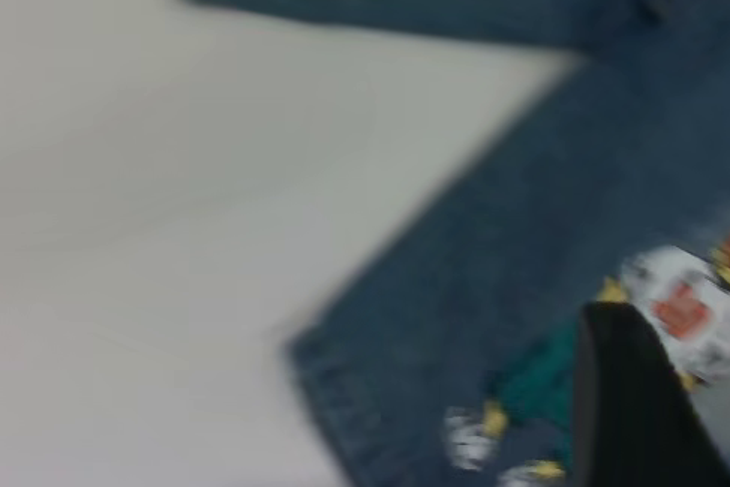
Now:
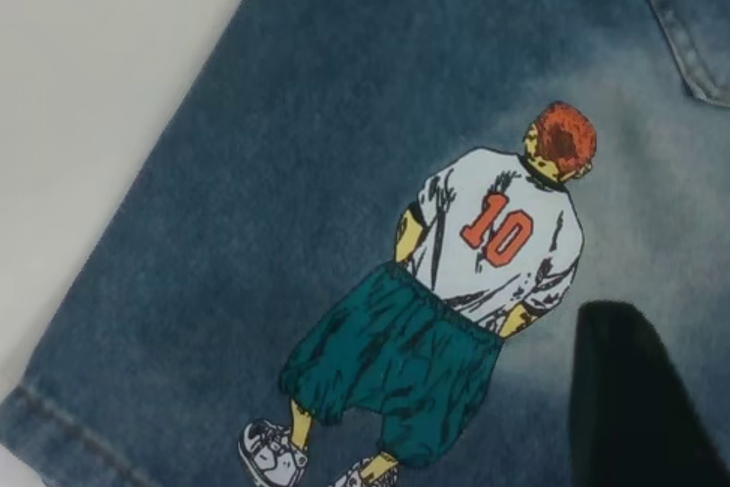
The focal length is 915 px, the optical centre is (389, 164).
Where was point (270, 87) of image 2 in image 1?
[528, 169]
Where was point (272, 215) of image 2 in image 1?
[509, 258]
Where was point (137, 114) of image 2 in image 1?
[429, 166]
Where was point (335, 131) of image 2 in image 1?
[569, 210]
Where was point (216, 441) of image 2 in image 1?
[434, 411]
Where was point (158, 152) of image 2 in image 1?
[438, 194]
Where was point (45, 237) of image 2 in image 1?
[349, 233]
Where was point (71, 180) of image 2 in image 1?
[375, 199]
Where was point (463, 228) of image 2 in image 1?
[654, 306]
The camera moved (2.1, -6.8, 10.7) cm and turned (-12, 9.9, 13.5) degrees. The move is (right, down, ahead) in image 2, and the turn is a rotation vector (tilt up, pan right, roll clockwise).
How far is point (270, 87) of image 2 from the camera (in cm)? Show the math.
In image 1: (528, 169)
Lens distortion: small
With the camera's turn undone = (528, 169) rotated by (12, -9.9, -13.5) degrees = (346, -38)
Parallax in y = -38 - 87 = -125 px
Pixels from centre = -38 - 164 = -202 px
Depth = (focal length × move down - pixels from centre × move ahead) / parallax = (915 × (-6.8) - (-202) × 10.7) / (-125) = (-6222 - (-2161.4)) / (-125) = -4060.6 / (-125) = 32.5 cm
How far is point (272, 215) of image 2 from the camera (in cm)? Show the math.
In image 1: (509, 258)
Lens distortion: small
With the camera's turn undone = (509, 258) rotated by (12, -9.9, -13.5) degrees = (347, 55)
Parallax in y = 55 - 215 = -160 px
Pixels from centre = 55 - 164 = -109 px
Depth = (focal length × move down - pixels from centre × move ahead) / parallax = (915 × (-6.8) - (-109) × 10.7) / (-160) = (-6222 - (-1166.3)) / (-160) = -5055.7 / (-160) = 31.6 cm
